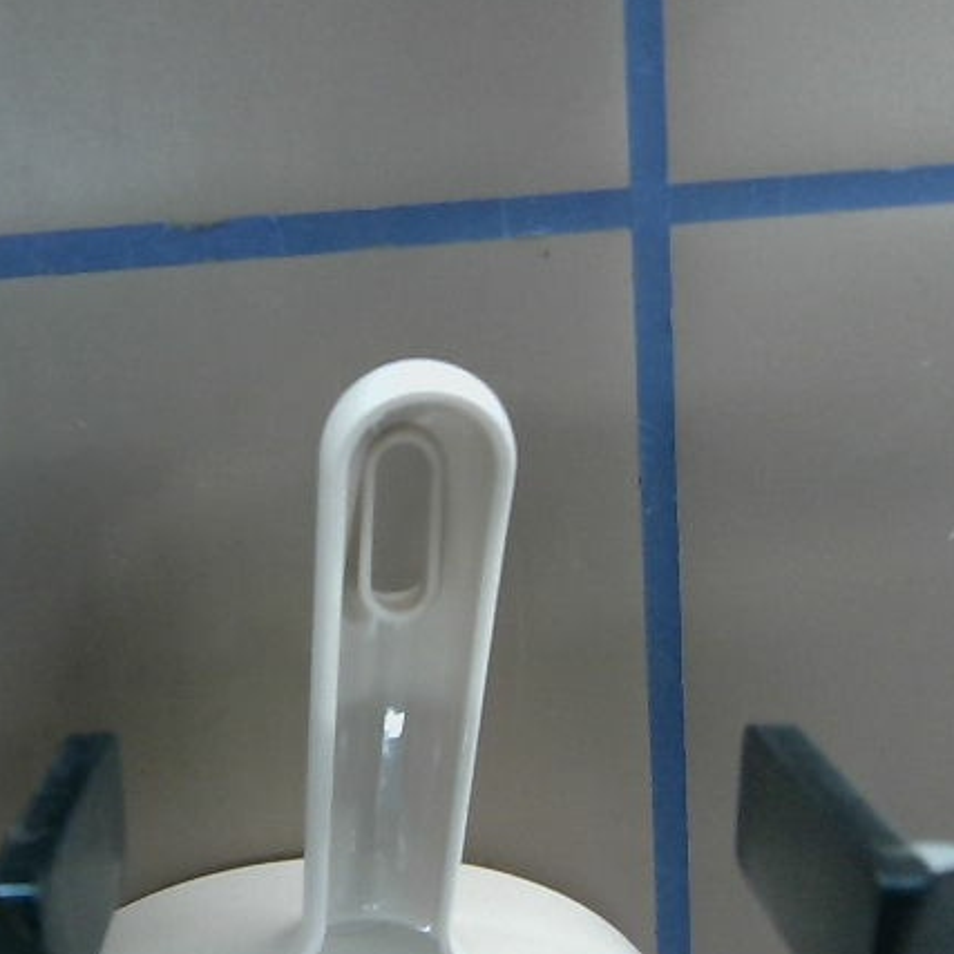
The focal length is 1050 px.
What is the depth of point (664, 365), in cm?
26.6
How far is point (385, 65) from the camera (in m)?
0.247
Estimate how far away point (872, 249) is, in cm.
26.6
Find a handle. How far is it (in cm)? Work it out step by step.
Position in the image: (418, 447)
Endpoints: (398, 920), (421, 360)
Size in the image = √((421 - 398)² + (920 - 360)²) = 560 px
Real size ≈ 12.9 cm
Depth = focal length × real size / size in the image = 1050 × 12.9 / 560 = 24.2 cm
